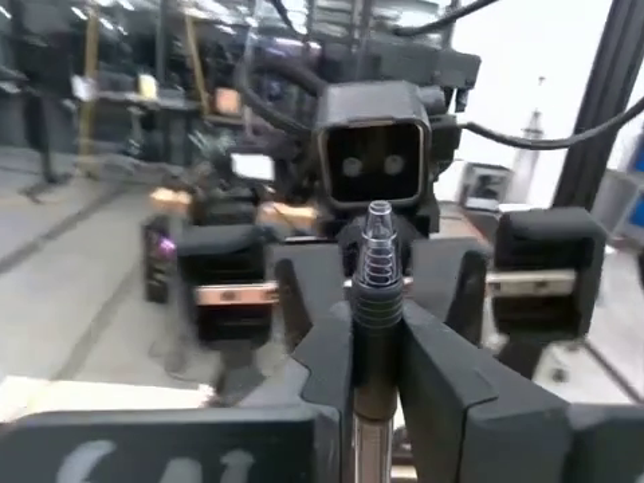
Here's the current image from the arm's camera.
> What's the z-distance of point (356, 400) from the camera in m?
Looks like 0.10 m.
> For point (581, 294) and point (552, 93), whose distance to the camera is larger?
Point (552, 93) is farther.
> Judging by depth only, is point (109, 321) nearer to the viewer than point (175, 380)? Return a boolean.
false
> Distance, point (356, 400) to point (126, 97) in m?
Estimated: 4.77 m.
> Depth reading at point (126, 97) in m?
About 4.23 m.
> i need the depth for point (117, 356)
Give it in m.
2.09 m, roughly.
